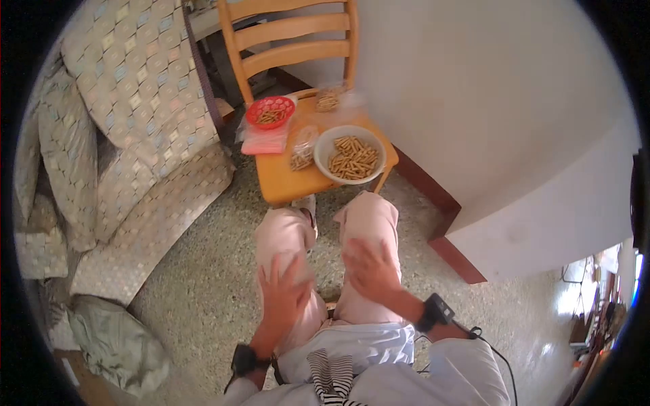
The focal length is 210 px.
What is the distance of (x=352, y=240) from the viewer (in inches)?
17.81

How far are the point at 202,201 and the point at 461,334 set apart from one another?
3.583ft

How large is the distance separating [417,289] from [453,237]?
0.304 metres

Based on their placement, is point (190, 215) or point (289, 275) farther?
point (190, 215)

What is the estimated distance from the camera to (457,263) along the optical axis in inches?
36.36

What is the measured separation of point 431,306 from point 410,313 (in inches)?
1.89

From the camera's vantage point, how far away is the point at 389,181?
108.1 centimetres

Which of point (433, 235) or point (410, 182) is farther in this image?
point (410, 182)

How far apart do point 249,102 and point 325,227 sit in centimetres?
65.6

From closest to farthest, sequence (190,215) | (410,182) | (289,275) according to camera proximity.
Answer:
(289,275) → (190,215) → (410,182)

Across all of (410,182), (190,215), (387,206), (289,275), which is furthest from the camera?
(410,182)

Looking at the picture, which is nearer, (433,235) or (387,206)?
(387,206)

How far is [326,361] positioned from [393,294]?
0.623 feet

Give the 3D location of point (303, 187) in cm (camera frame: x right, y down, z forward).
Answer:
(-7.5, -3.9, 57.3)

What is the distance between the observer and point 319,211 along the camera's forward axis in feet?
3.451

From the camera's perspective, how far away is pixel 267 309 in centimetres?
38.6

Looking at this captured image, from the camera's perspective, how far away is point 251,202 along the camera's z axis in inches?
40.65

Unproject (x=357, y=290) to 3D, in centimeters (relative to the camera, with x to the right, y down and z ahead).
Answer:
(6.0, 19.5, 42.7)

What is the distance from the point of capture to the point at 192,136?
584mm

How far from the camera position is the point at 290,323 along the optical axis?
0.390 metres

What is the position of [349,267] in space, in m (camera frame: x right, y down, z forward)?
(0.044, 0.149, 0.453)

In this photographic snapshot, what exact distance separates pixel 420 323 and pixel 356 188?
0.797m

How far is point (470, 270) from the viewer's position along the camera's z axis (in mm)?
886
